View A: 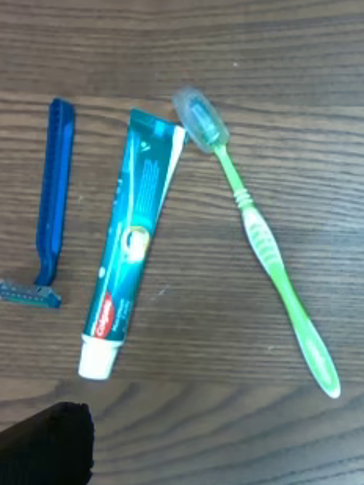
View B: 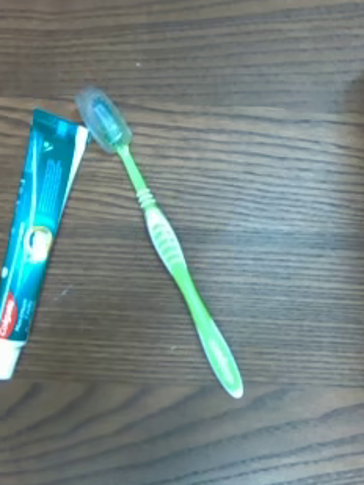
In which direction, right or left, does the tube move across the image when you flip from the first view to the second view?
left

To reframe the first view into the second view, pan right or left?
right

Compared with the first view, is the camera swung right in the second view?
yes

